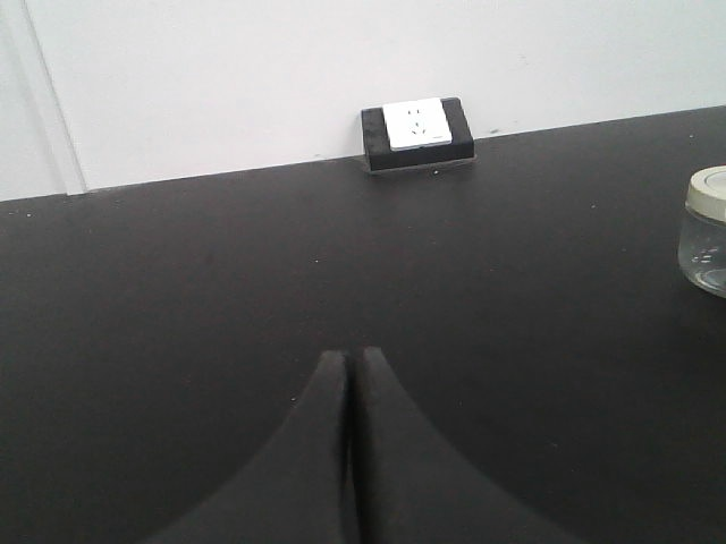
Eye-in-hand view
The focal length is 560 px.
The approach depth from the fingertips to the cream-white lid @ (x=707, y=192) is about 27.4 cm.
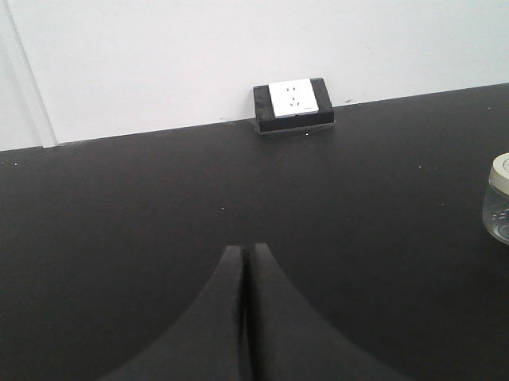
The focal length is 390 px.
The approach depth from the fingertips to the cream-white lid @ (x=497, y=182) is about 25.4 cm.
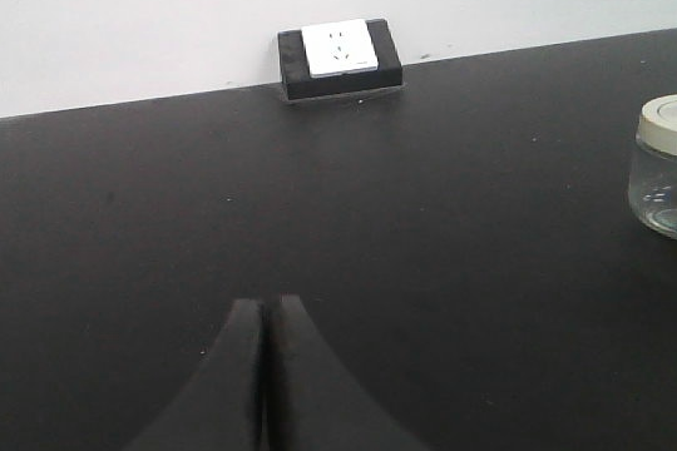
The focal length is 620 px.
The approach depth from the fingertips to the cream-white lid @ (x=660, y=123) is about 27.4 cm.
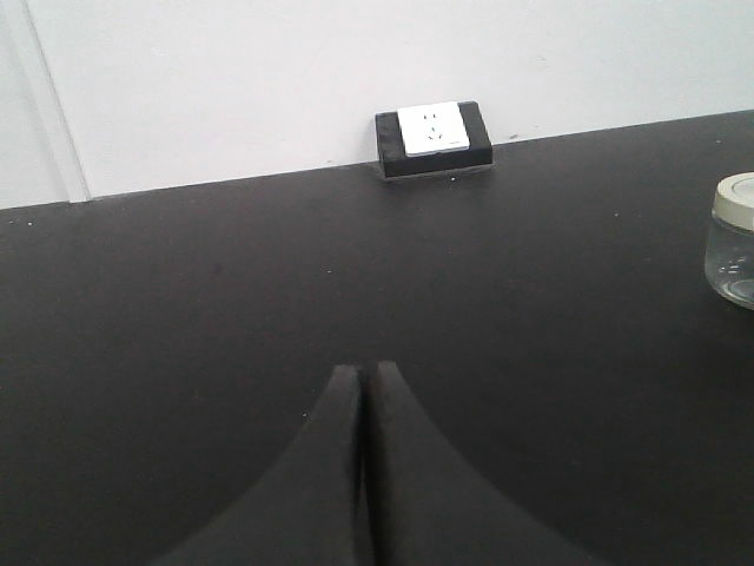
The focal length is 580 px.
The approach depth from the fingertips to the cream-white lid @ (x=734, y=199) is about 27.3 cm.
